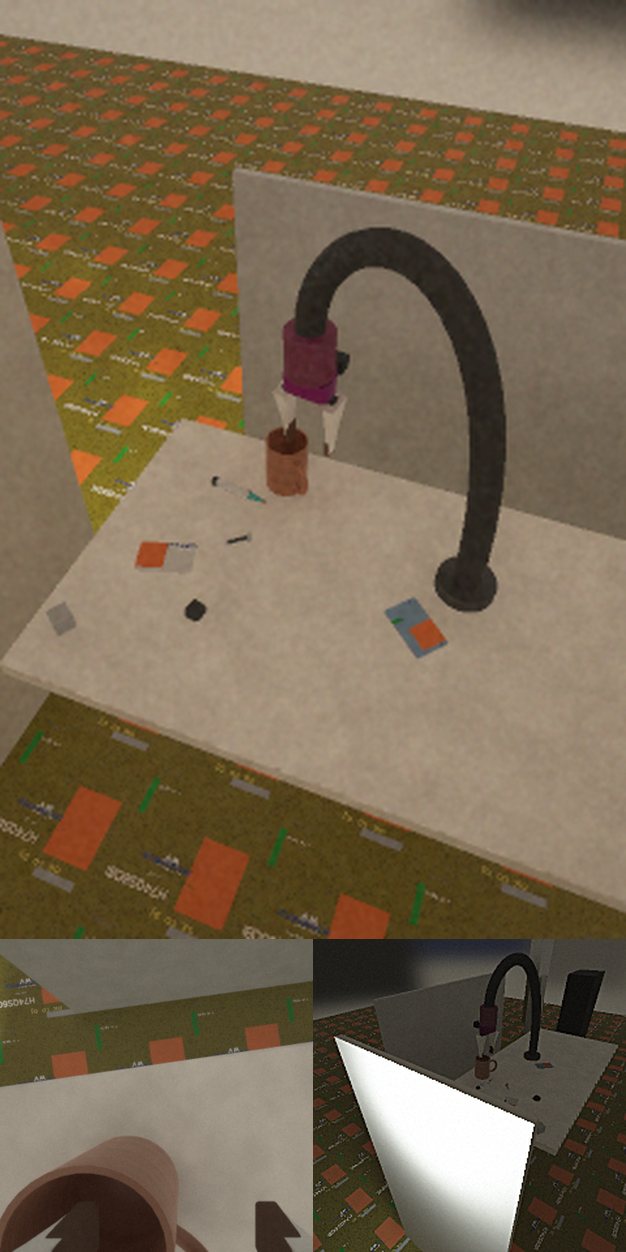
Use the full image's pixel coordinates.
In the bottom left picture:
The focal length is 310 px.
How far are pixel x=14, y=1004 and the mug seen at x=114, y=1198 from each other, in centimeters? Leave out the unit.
96.6
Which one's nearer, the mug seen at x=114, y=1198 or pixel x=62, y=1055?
mug seen at x=114, y=1198
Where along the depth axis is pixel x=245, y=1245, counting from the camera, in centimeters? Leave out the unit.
20.8
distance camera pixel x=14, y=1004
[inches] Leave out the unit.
40.0
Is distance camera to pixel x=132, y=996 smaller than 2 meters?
yes
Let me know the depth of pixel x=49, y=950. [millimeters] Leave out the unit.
604
